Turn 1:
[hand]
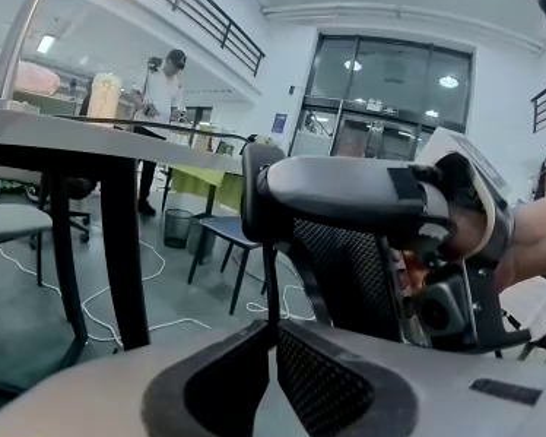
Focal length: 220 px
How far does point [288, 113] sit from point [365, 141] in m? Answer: ~1.68 m.
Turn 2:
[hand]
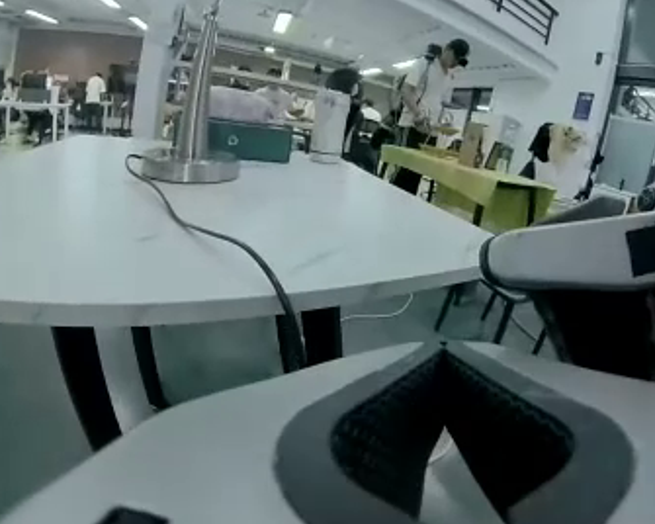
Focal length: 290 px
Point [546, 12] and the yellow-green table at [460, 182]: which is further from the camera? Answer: Point [546, 12].
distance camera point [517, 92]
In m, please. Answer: ~3.66 m.
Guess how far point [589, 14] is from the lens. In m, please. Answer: ~2.12 m.
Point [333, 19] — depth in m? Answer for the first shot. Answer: ~3.65 m.
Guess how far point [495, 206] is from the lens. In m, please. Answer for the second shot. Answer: ~1.57 m.
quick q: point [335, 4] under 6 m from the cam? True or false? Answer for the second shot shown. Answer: True.
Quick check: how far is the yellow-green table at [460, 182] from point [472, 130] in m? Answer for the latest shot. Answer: ~0.35 m.
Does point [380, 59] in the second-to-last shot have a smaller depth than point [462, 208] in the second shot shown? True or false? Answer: False.
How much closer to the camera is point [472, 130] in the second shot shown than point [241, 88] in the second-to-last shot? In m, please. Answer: 2.76 m.
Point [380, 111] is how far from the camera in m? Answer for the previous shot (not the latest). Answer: ~3.78 m.
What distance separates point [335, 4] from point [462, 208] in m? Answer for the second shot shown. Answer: ~3.01 m.
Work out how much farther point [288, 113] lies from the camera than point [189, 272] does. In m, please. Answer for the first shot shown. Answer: ~3.01 m.
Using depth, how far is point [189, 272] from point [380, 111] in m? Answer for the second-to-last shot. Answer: ~4.30 m.
